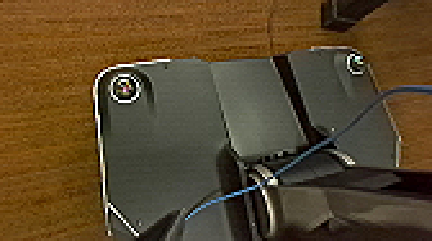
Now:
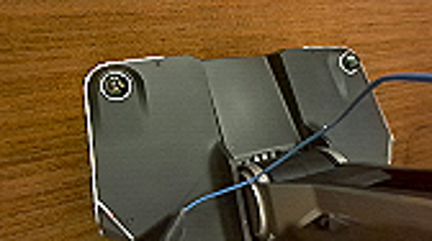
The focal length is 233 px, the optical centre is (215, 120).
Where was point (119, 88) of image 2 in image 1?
[127, 91]
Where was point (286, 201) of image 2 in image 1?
[295, 205]
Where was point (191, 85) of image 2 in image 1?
[199, 88]
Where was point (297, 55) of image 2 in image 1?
[304, 57]
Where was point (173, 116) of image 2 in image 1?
[181, 119]
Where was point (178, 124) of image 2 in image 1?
[186, 127]
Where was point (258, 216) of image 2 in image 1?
[266, 220]
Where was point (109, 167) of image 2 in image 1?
[118, 170]
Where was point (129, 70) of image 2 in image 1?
[137, 73]
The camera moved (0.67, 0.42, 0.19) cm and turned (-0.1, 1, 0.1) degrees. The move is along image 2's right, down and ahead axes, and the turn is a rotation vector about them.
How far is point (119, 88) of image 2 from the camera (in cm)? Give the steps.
Same point in image 1: (127, 91)
Lens distortion: small
Without the rotation = (127, 91) rotated by (0.1, -1, -0.1) degrees = (122, 91)
Parallax in x = 122 - 119 = 3 px, too small to triangulate
Depth ≈ 42.1 cm
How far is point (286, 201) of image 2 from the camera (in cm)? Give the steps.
Same point in image 1: (295, 205)
Lens distortion: small
Without the rotation = (295, 205) rotated by (0.1, -1, -0.1) degrees = (291, 204)
Parallax in x = 291 - 286 = 5 px, too small to triangulate
Depth ≈ 31.9 cm
